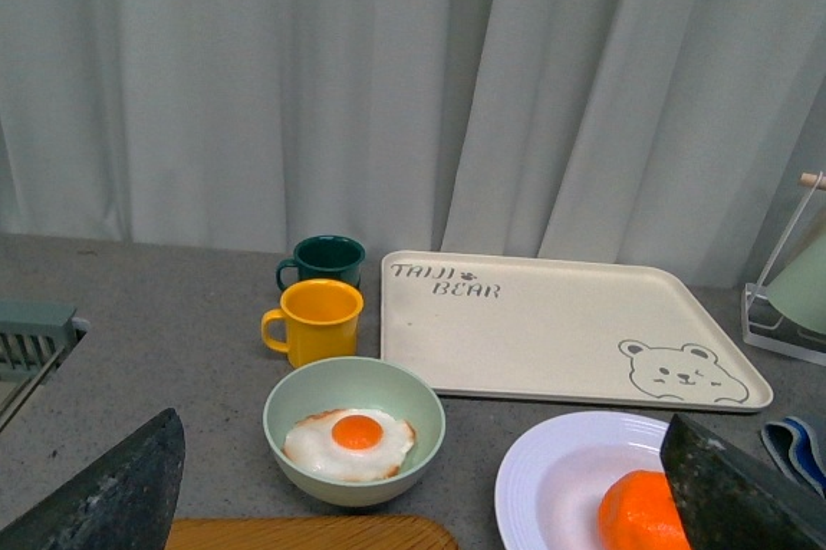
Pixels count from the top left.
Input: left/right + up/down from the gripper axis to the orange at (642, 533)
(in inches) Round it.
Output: 7 right, 9 down
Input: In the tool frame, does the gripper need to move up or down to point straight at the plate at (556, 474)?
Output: down
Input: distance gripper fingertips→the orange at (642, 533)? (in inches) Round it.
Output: 13
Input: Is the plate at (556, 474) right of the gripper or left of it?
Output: right
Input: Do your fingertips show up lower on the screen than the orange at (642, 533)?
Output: no
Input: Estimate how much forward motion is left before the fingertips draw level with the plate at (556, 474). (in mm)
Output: 239
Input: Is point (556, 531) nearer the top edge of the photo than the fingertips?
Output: no
